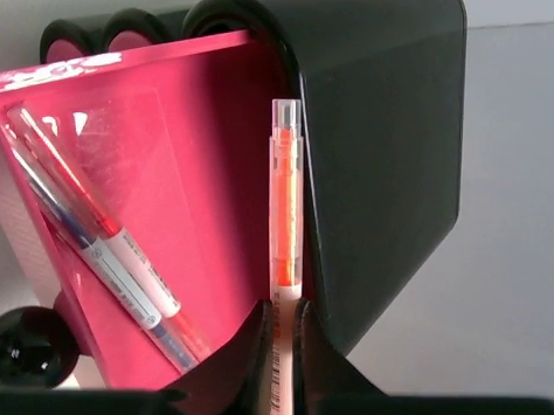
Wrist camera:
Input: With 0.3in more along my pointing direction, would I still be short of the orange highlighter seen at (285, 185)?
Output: Yes.
